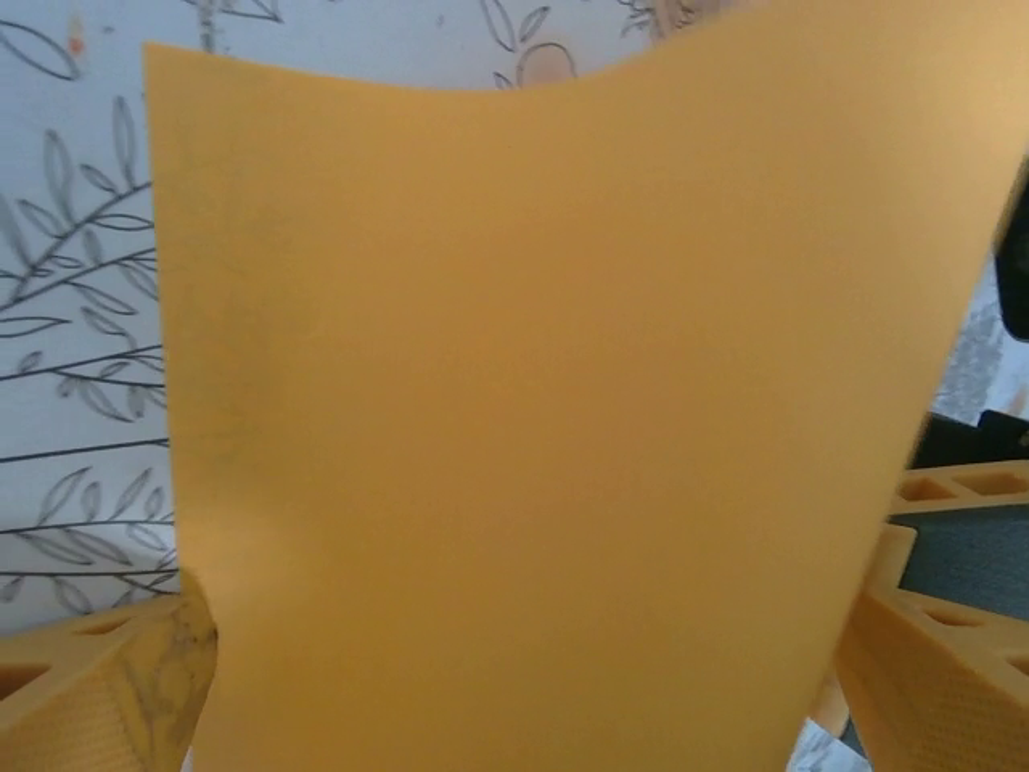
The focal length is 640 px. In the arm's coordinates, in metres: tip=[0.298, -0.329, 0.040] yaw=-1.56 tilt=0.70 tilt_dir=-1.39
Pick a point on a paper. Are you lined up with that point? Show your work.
Paper: at (508, 523)
Spot straight below the gripper: (465, 578)
Offset right in the image ≈ 0.008 m
Offset up in the image ≈ 0.008 m
Image right, in the arm's axes = (cos(yaw), sin(yaw)) = (cos(-1.56), sin(-1.56)) = (0.011, -1.000)
Image up, in the arm's axes = (-sin(yaw), cos(yaw)) = (1.000, 0.011)
Move = offset right · image right + offset up · image up = 0.008 · (0.011, -1.000) + 0.008 · (1.000, 0.011) = (0.008, -0.008) m
Goal = tip + move = (0.298, -0.329) + (0.008, -0.008) = (0.306, -0.337) m
Distance to move = √(0.008² + (-0.008)²) = 0.011 m
Lined up (within 0.02 m)? 0.011 < 0.02, so yes
